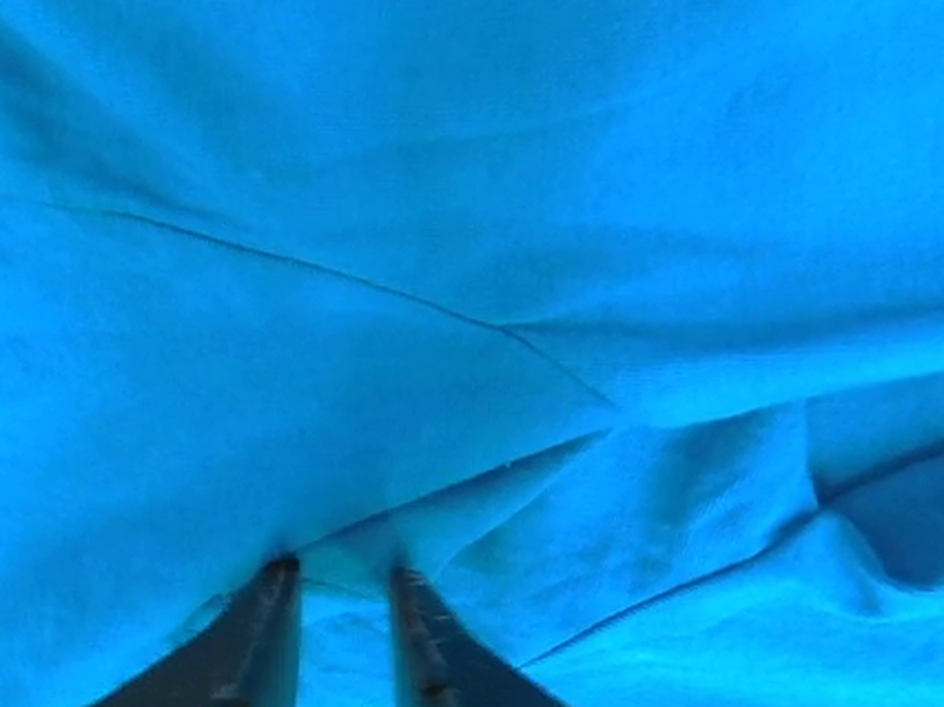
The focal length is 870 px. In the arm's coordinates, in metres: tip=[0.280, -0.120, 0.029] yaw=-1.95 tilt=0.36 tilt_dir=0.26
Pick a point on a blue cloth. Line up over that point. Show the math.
Blue cloth: at (610, 275)
Going straight down, the gripper lands at: (357, 555)
Gap right in the picture ≈ 0.035 m
Gap up in the picture ≈ 0.056 m
Picture right, in the arm's axes = (cos(yaw), sin(yaw)) = (cos(-1.95), sin(-1.95)) = (-0.370, -0.929)
Picture up, in the arm's axes = (-sin(yaw), cos(yaw)) = (0.929, -0.370)
Move = gap right × picture right + gap up × picture up = 0.035 × (-0.370, -0.929) + 0.056 × (0.929, -0.370) = (0.039, -0.053) m
Goal = tip + move = (0.280, -0.120) + (0.039, -0.053) = (0.319, -0.173) m
Distance to move = √(0.039² + (-0.053)²) = 0.066 m
Lined up to begin with (within 0.02 m)? 0.066 ≥ 0.02, so no
